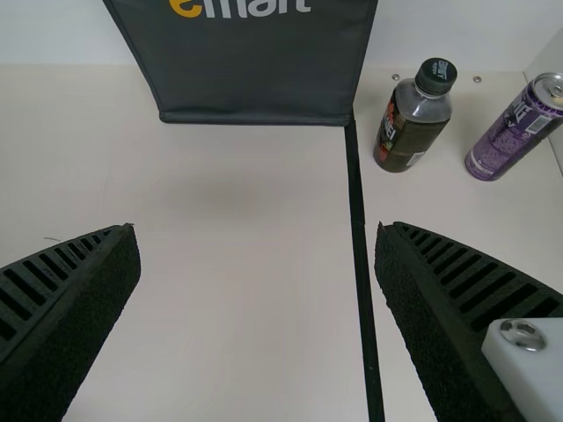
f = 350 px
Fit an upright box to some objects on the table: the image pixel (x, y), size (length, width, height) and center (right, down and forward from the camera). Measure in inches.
- plastic bottle: [419, 108]; [2.6, 1.9, 6.7]; [6.5, -4.3, 17.5] in

